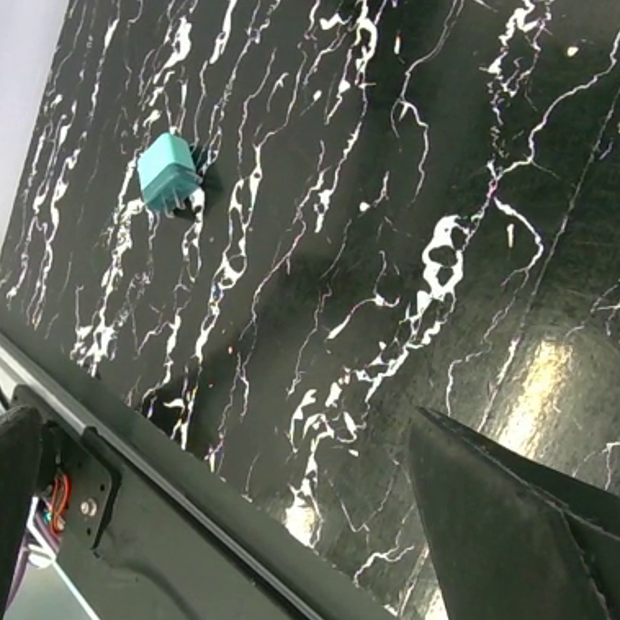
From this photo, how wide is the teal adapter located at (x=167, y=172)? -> Best guess: 4.5cm.
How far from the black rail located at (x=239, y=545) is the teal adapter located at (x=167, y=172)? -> I get 27.2cm.
